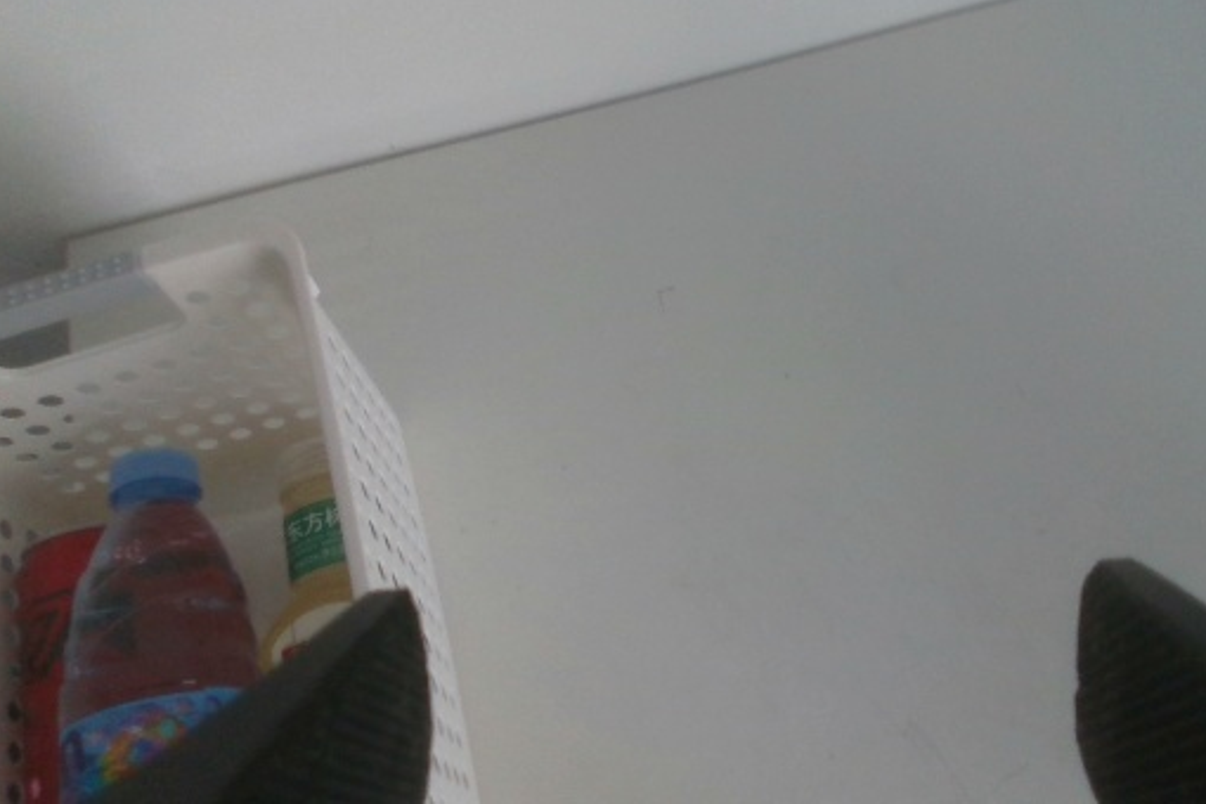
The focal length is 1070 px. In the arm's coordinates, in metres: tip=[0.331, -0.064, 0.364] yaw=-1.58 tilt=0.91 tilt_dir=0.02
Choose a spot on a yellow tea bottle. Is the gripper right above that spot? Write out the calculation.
Yellow tea bottle: pixel (315, 554)
Spot straight below the gripper: below the picture
Error right in the picture ≈ -0.187 m
Error up in the picture ≈ 0.130 m
Picture right, in the arm's axes = (cos(yaw), sin(yaw)) = (cos(-1.58), sin(-1.58)) = (-0.009, -1.000)
Picture up, in the arm's axes = (-sin(yaw), cos(yaw)) = (1.000, -0.009)
Move = error right × picture right + error up × picture up = -0.187 × (-0.009, -1.000) + 0.130 × (1.000, -0.009) = (0.132, 0.186) m
Goal = tip + move = (0.331, -0.064) + (0.132, 0.186) = (0.463, 0.122) m
Distance to move = √(0.132² + 0.186²) = 0.228 m
Lined up (within 0.02 m)? 0.228 ≥ 0.02, so no
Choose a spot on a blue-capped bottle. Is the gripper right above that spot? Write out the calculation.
Blue-capped bottle: pixel (150, 627)
Spot straight below the gripper: below the picture
Error right in the picture ≈ -0.210 m
Error up in the picture ≈ 0.082 m
Picture right, in the arm's axes = (cos(yaw), sin(yaw)) = (cos(-1.58), sin(-1.58)) = (-0.009, -1.000)
Picture up, in the arm's axes = (-sin(yaw), cos(yaw)) = (1.000, -0.009)
Move = error right × picture right + error up × picture up = -0.210 × (-0.009, -1.000) + 0.082 × (1.000, -0.009) = (0.084, 0.209) m
Goal = tip + move = (0.331, -0.064) + (0.084, 0.209) = (0.415, 0.145) m
Distance to move = √(0.084² + 0.209²) = 0.225 m
Lined up (within 0.02 m)? 0.225 ≥ 0.02, so no
